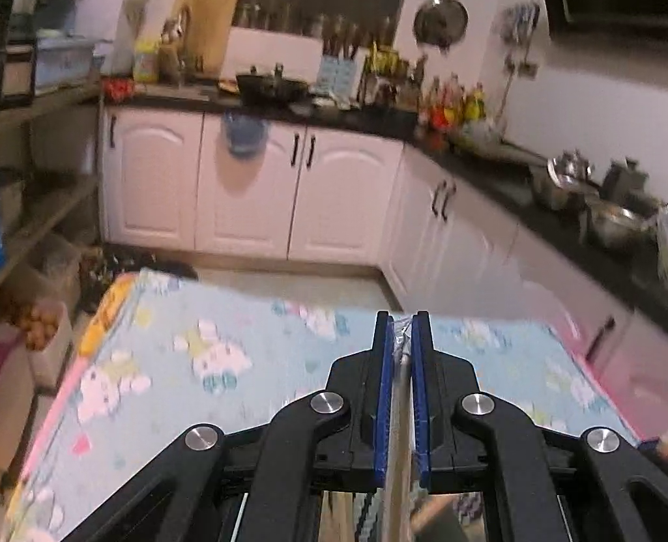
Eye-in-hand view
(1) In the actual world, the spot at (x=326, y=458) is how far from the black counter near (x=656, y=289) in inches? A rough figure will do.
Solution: ~27 in.
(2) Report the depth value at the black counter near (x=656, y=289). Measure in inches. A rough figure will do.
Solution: ~20 in.
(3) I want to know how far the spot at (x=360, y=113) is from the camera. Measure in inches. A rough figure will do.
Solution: ~67 in.
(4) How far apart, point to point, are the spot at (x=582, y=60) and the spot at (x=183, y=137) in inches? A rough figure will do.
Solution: ~64 in.
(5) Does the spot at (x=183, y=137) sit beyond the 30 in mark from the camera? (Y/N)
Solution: Y.
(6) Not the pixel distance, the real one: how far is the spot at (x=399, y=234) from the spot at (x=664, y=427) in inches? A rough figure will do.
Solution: ~50 in.
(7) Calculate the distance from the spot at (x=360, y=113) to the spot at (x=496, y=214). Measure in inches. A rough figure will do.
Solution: ~38 in.
